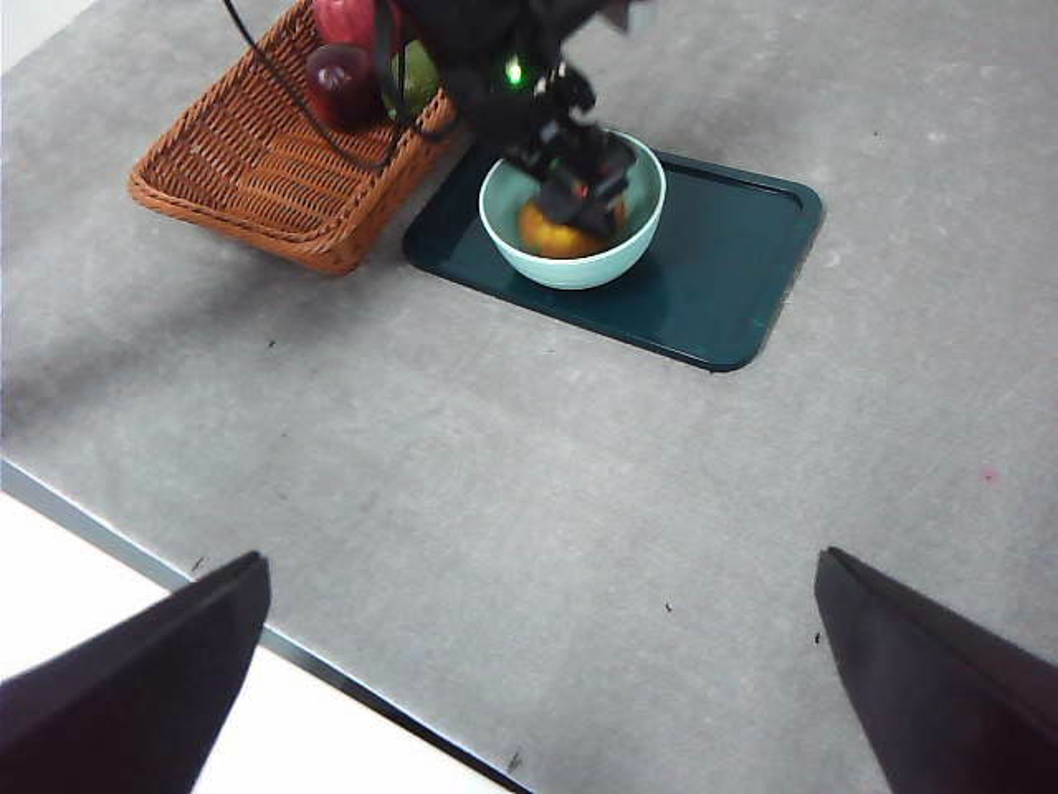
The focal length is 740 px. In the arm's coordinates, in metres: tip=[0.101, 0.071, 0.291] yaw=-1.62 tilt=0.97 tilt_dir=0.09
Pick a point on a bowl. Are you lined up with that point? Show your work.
Bowl: at (645, 224)
Going straight down, the gripper lands at: (651, 784)
Offset right in the image ≈ 0.022 m
Offset up in the image ≈ 0.310 m
Image right, in the arm's axes = (cos(yaw), sin(yaw)) = (cos(-1.62), sin(-1.62)) = (-0.049, -0.999)
Image up, in the arm's axes = (-sin(yaw), cos(yaw)) = (0.999, -0.049)
Move = offset right × image right + offset up × image up = 0.022 × (-0.049, -0.999) + 0.310 × (0.999, -0.049) = (0.309, -0.037) m
Goal = tip + move = (0.101, 0.071) + (0.309, -0.037) = (0.410, 0.034) m
Distance to move = √(0.309² + (-0.037)²) = 0.311 m
Lined up (within 0.02 m)? 0.311 ≥ 0.02, so no
